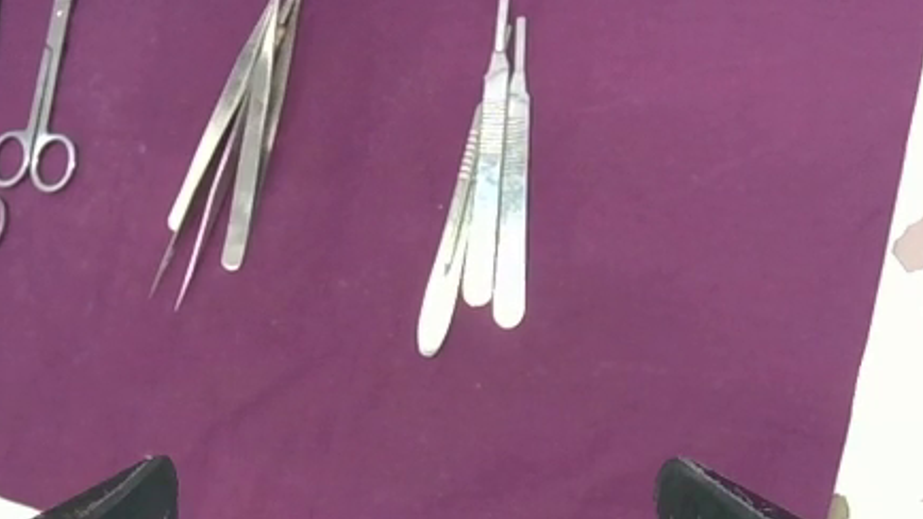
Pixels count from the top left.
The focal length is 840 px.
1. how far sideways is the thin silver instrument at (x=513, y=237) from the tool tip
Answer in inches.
right 1.4
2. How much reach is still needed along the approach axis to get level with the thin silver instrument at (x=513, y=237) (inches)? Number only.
6.6
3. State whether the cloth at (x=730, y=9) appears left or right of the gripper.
right
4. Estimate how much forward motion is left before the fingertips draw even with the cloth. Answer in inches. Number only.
8.7
